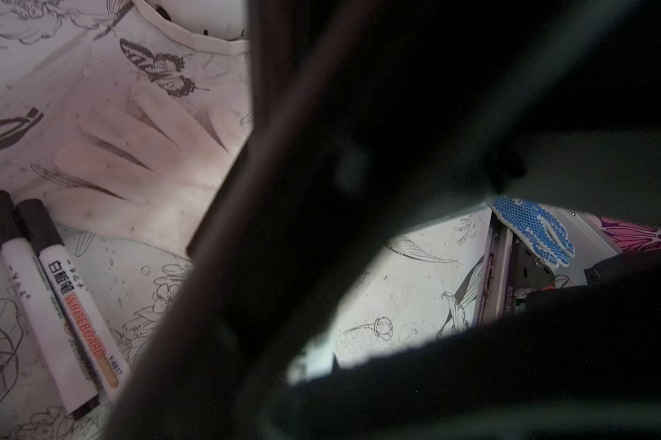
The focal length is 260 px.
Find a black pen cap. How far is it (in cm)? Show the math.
Position in the image: (32, 215)
Opposite edges: (24, 200), (47, 247)
Span in the image = sqrt((47 - 24)^2 + (247 - 200)^2) = 52 px
True span ≈ 3.4 cm
Distance = focal length * true span / span in the image = 260 * 3.4 / 52 = 17.0 cm
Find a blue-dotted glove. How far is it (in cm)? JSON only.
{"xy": [541, 231], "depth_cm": 39.6}
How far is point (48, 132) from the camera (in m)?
0.196
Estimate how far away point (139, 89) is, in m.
0.236
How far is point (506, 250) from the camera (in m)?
0.363
